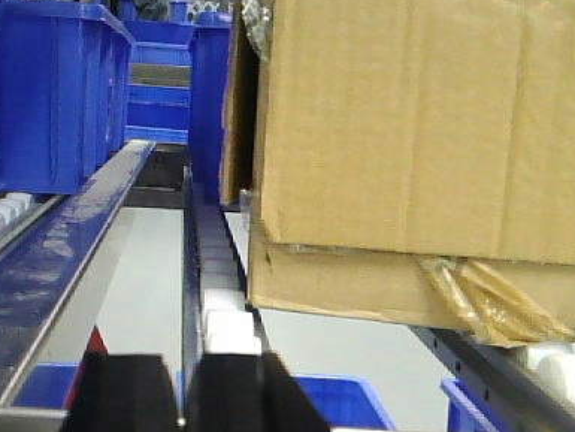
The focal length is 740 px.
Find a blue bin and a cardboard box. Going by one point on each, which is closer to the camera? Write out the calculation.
Blue bin: pixel (58, 76), depth ≈ 62.5 cm
Cardboard box: pixel (454, 96), depth ≈ 33.1 cm
Compare the depths: 33.1 < 62.5
Closer: cardboard box
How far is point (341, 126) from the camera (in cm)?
34.0
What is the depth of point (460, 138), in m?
0.33
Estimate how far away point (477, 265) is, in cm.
34.1
